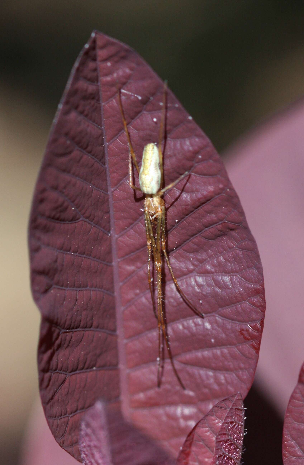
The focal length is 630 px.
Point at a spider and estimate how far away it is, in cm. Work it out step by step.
Pixel: (154, 223)
Opposite edges: (164, 86), (182, 386)
Span in the image = sqrt((182 - 164)^2 + (386 - 86)^2) = 301 px
True span ≈ 4.1 cm
Depth = focal length * true span / span in the image = 630 * 4.1 / 301 = 8.6 cm
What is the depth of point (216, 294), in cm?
7.9
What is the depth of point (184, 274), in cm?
8.1
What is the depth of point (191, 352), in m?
0.084
